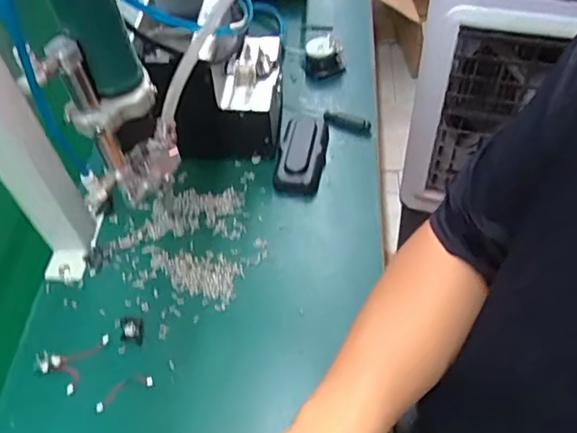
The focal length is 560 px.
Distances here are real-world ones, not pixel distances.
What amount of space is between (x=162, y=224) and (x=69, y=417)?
20.8cm

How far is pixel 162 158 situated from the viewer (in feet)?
1.30

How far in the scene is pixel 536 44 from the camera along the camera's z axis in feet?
2.38

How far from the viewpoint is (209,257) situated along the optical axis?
57.4 cm

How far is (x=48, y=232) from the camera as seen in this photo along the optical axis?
0.56 metres

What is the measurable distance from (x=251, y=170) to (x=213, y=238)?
97 millimetres

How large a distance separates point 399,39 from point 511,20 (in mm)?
1086

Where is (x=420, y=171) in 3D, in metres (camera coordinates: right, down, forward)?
(0.222, -0.076, 0.937)

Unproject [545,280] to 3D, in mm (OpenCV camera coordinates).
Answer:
(155, 38, 334)

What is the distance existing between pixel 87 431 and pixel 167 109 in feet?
1.01

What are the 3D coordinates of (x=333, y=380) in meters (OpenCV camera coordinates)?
(0.033, 0.120, 0.407)

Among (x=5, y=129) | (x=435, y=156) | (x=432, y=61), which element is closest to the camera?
(x=5, y=129)

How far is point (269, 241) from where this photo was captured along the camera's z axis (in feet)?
1.91

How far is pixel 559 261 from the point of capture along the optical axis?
32.0 cm

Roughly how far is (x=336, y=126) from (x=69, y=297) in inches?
13.94

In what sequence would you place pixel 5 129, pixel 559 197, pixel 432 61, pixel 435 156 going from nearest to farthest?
1. pixel 559 197
2. pixel 5 129
3. pixel 432 61
4. pixel 435 156

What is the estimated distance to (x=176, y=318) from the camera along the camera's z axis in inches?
21.13

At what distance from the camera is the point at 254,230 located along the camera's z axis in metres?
0.59

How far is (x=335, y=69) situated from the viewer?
2.370ft

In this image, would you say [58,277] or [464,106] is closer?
[58,277]

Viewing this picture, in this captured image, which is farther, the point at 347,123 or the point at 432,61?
the point at 432,61

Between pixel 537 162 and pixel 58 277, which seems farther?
pixel 58 277

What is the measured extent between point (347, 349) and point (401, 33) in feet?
4.95
